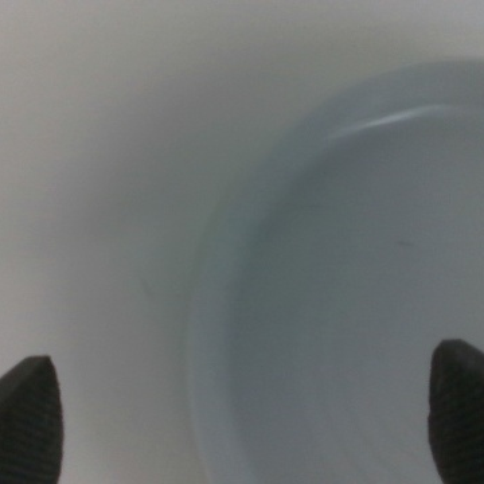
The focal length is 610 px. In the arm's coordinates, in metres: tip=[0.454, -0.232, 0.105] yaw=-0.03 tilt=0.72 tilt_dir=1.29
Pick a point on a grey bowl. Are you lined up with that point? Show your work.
Grey bowl: pixel (430, 269)
Where the gripper would land if lowered straight down: (201, 410)
Offset right in the picture ≈ 0.079 m
Offset up in the picture ≈ 0.044 m
Picture right, in the arm's axes = (cos(yaw), sin(yaw)) = (cos(-0.03), sin(-0.03)) = (1.000, -0.030)
Picture up, in the arm's axes = (-sin(yaw), cos(yaw)) = (0.030, 1.000)
Move = offset right * picture right + offset up * picture up = 0.079 * (1.000, -0.030) + 0.044 * (0.030, 1.000) = (0.080, 0.042) m
Goal = tip + move = (0.454, -0.232) + (0.080, 0.042) = (0.534, -0.190) m
Length of the move = sqrt(0.080^2 + 0.042^2) = 0.090 m
Lined up (within 0.02 m)? 0.090 >= 0.02, so no
